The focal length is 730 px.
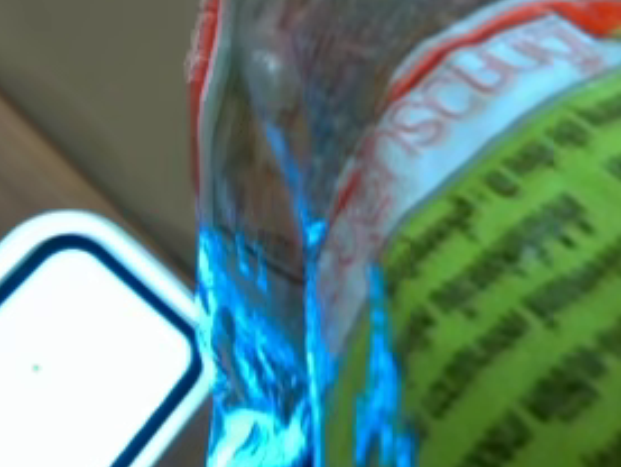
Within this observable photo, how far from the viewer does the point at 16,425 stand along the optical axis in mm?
245

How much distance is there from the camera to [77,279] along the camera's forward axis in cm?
25.6

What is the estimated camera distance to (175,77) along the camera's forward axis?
0.29 m

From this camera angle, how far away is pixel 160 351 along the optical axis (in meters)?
0.27

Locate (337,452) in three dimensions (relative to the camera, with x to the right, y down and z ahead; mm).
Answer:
(3, 19, 65)

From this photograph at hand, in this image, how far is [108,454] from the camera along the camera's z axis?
0.849ft

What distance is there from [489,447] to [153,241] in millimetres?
334

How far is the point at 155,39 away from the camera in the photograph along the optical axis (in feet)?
0.93

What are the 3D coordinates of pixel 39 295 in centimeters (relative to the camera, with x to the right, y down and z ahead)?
(-8.6, 1.9, 25.0)

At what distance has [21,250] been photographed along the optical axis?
0.25 meters

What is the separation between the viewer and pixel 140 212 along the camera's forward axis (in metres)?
0.36

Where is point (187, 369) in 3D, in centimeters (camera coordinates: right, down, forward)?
(-4.3, 4.8, 27.3)

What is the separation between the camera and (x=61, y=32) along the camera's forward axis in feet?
1.00
